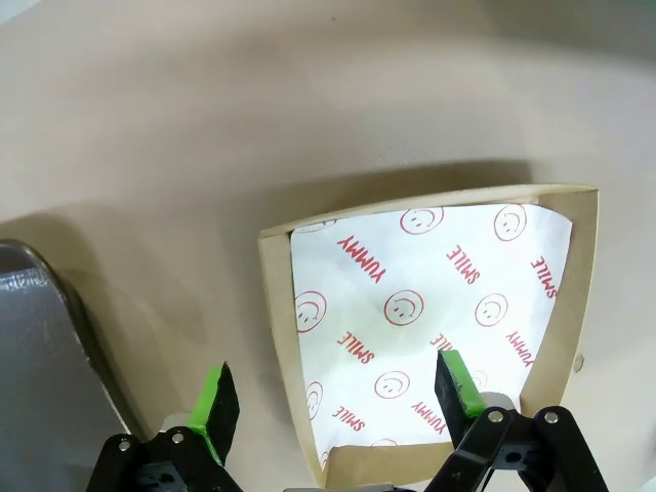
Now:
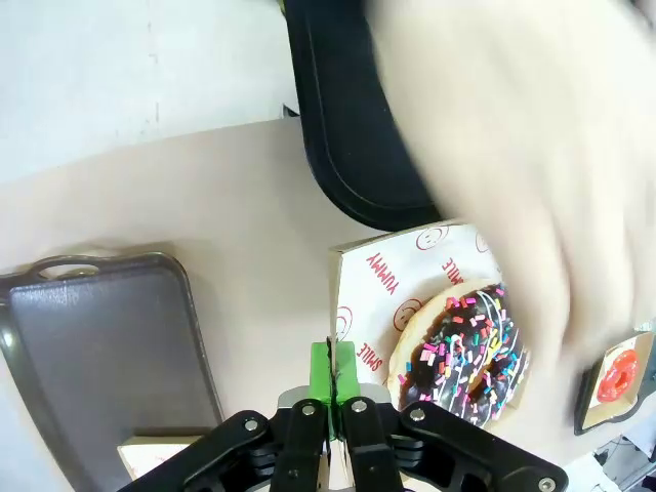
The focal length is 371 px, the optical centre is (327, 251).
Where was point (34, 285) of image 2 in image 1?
out of view
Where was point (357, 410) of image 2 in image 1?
on the gripper
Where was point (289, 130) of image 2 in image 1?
out of view
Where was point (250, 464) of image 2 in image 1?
on the gripper
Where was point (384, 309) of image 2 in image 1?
moved
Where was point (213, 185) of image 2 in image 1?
[126, 69]
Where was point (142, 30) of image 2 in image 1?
out of view
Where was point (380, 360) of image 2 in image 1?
moved
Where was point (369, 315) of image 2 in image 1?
moved
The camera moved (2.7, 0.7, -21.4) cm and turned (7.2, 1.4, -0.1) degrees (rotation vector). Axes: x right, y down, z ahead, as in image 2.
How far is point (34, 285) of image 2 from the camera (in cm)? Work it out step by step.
In image 1: out of view, so can't triangulate
Depth ≈ 32.9 cm
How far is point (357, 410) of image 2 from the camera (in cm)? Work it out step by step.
In image 1: it moves with the camera, so can't triangulate
Depth ≈ 10.2 cm
